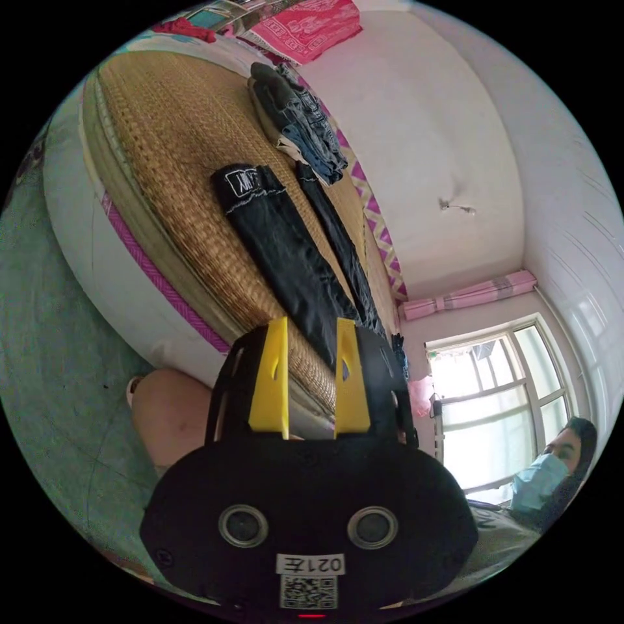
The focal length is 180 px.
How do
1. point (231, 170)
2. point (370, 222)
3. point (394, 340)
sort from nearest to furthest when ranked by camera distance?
point (231, 170) < point (394, 340) < point (370, 222)

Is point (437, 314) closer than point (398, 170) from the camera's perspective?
No

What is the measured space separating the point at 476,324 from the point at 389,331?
1893mm

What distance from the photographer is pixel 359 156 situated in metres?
1.630

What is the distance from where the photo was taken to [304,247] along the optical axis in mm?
371

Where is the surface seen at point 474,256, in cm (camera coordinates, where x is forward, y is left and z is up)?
(206.5, -243.2, 93.5)

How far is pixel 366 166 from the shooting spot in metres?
1.698

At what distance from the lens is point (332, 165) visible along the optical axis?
0.544m

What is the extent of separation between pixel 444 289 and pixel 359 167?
2.271 metres

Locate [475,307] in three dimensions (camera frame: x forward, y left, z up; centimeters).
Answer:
(217.4, -247.6, 16.6)

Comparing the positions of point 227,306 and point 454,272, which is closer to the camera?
point 227,306

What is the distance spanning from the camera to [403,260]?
2.474m

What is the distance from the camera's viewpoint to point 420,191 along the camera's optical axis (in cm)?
174.2

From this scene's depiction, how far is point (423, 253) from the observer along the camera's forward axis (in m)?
2.318

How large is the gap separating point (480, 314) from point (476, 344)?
45.9 centimetres

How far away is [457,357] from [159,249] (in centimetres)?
295.0

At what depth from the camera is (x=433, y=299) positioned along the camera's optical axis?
2.504m

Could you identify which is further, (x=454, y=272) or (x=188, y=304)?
(x=454, y=272)

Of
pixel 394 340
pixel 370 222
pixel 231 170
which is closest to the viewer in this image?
pixel 231 170

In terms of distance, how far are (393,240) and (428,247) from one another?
54.8 centimetres

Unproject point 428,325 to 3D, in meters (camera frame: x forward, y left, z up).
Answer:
(2.465, -1.725, -0.121)

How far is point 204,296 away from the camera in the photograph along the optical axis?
0.189 m

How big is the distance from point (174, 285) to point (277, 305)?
5.63 inches
